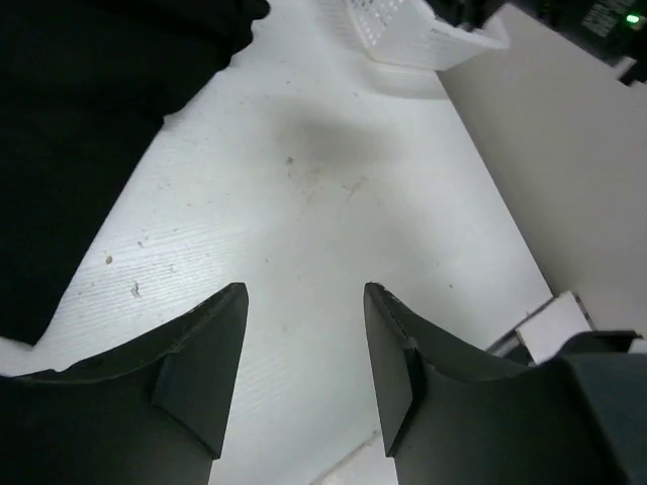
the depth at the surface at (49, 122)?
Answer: 0.284 m
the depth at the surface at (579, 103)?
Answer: 0.568 m
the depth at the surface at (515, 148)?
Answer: 0.648 m
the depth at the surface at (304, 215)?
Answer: 0.388 m
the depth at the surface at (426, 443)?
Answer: 0.070 m
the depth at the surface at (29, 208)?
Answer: 0.257 m
